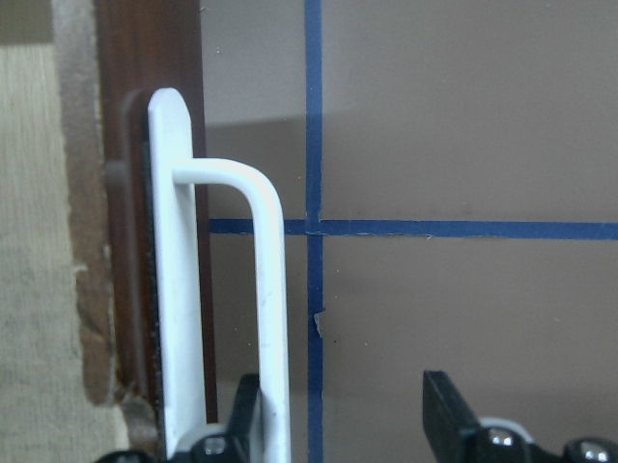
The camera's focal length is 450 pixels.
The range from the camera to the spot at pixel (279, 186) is 0.28 metres.
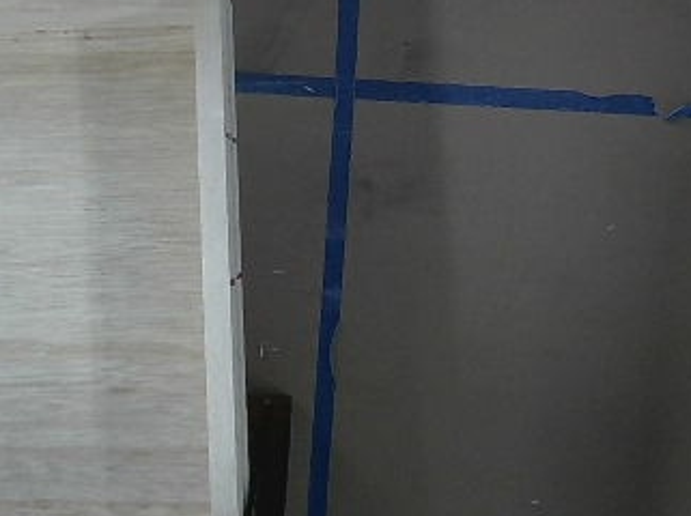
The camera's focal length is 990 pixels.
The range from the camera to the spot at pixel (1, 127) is 0.37 metres.
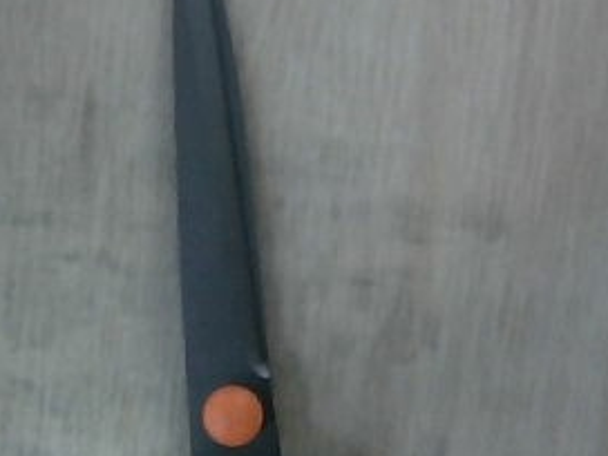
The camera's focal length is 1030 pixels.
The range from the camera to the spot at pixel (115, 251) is 0.17 metres.
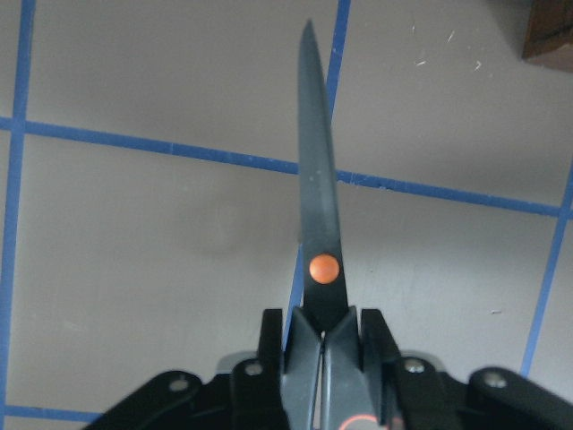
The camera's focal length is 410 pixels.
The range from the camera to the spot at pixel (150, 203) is 0.34 metres.
